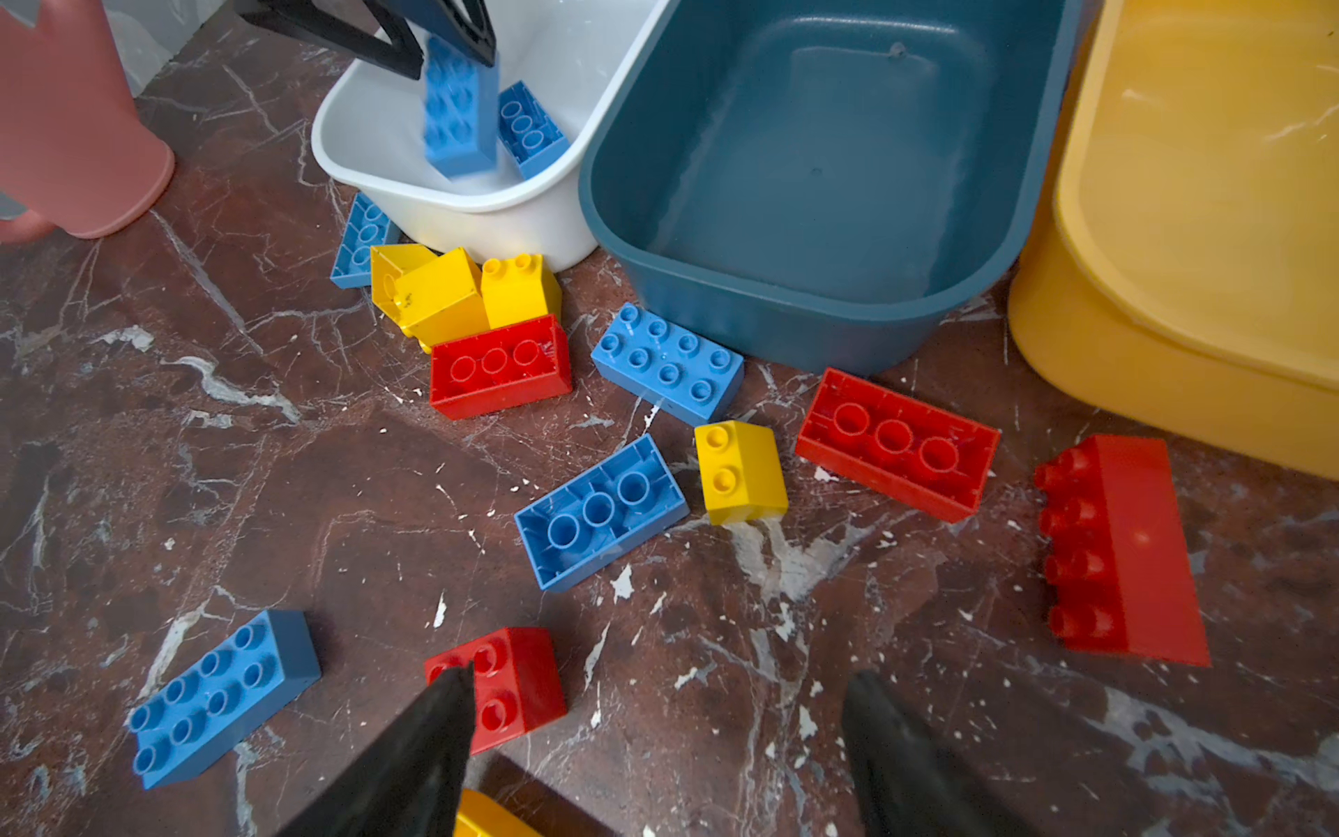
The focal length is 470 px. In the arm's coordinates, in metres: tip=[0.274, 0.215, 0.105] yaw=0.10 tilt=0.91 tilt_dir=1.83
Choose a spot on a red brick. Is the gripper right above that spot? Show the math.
Red brick: pixel (508, 681)
Going straight down, the gripper lands at: (703, 673)
Error right in the picture ≈ -0.060 m
Error up in the picture ≈ -0.002 m
Picture right, in the arm's axes = (cos(yaw), sin(yaw)) = (cos(0.10), sin(0.10)) = (0.995, 0.100)
Picture up, in the arm's axes = (-sin(yaw), cos(yaw)) = (-0.100, 0.995)
Move = error right × picture right + error up × picture up = -0.060 × (0.995, 0.100) + (-0.002) × (-0.100, 0.995) = (-0.059, -0.008) m
Goal = tip + move = (0.274, 0.215) + (-0.059, -0.008) = (0.215, 0.207) m
Length of the move = √((-0.059)² + (-0.008)²) = 0.060 m
Lined up (within 0.02 m)? 0.060 ≥ 0.02, so no
